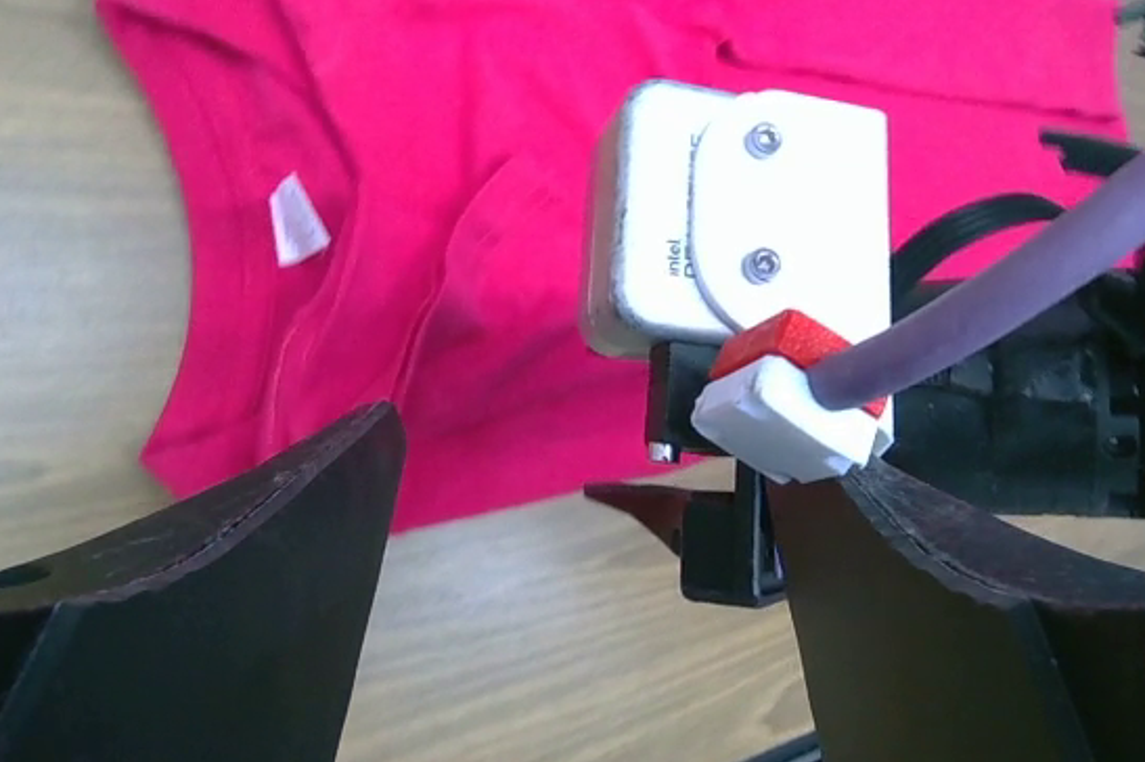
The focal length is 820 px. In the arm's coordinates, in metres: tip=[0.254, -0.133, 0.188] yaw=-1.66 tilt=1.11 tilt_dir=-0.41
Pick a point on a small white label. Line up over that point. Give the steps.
Small white label: pixel (298, 218)
Spot straight below the gripper: (580, 419)
Error right in the picture ≈ -0.021 m
Error up in the picture ≈ 0.072 m
Picture right, in the arm's axes = (cos(yaw), sin(yaw)) = (cos(-1.66), sin(-1.66)) = (-0.089, -0.996)
Picture up, in the arm's axes = (-sin(yaw), cos(yaw)) = (0.996, -0.089)
Move = error right × picture right + error up × picture up = -0.021 × (-0.089, -0.996) + 0.072 × (0.996, -0.089) = (0.074, 0.015) m
New position = tip + move = (0.254, -0.133) + (0.074, 0.015) = (0.328, -0.118) m
Length of the move = √(0.074² + 0.015²) = 0.076 m
Already lined up (within 0.02 m)? 0.076 ≥ 0.02, so no
